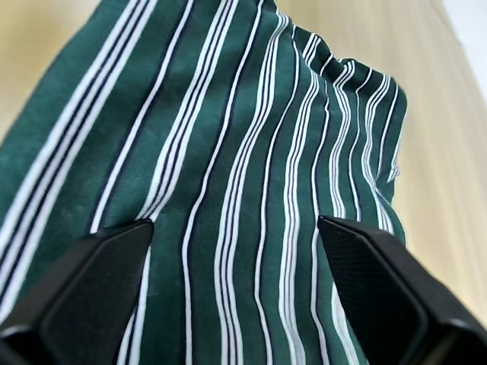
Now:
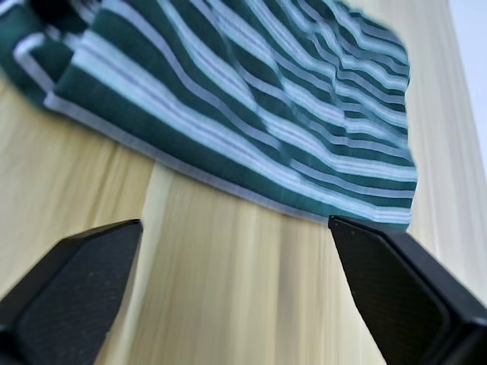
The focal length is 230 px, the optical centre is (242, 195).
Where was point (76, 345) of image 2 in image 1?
on the gripper
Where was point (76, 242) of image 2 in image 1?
on the gripper
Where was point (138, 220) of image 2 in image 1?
on the gripper
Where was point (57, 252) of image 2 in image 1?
on the gripper
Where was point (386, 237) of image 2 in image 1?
on the gripper
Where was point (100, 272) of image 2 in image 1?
on the gripper
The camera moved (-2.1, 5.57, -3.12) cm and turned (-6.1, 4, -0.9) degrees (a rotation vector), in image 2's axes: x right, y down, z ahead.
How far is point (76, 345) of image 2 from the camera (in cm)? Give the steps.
Same point in image 1: it moves with the camera, so can't triangulate
Estimated depth ≈ 6.0 cm
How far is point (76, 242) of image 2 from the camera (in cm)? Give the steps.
Same point in image 1: it moves with the camera, so can't triangulate
Estimated depth ≈ 6.5 cm
